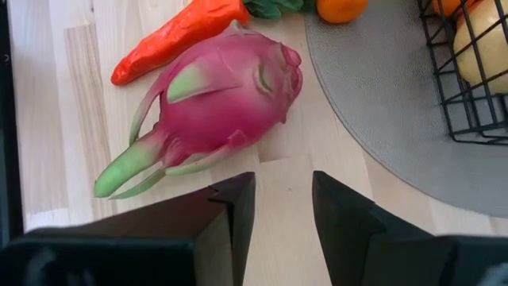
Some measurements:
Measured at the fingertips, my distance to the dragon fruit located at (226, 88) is 2.9 in.
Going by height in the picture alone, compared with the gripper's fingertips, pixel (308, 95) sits higher.
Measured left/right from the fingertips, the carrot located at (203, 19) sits 2.2 in to the left.
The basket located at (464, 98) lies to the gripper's right.
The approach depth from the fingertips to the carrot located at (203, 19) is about 5.8 in.
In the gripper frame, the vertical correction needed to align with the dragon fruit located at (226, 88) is 1.3 in up.
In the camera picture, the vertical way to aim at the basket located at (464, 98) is up.
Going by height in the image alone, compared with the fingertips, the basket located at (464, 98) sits higher.
